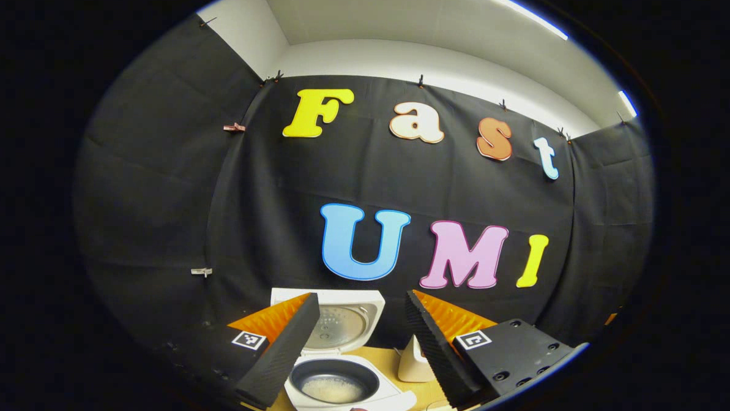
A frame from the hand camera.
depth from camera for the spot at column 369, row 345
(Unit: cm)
That's 61.6 centimeters.
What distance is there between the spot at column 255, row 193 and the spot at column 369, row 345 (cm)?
It comes to 86.3 centimeters.
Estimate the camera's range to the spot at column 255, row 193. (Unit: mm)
Depth: 713 millimeters.
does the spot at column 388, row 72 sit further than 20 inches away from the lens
Yes
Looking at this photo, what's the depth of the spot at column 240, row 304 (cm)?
The spot at column 240, row 304 sits about 63.2 centimeters away.
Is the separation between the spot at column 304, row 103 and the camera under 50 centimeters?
No
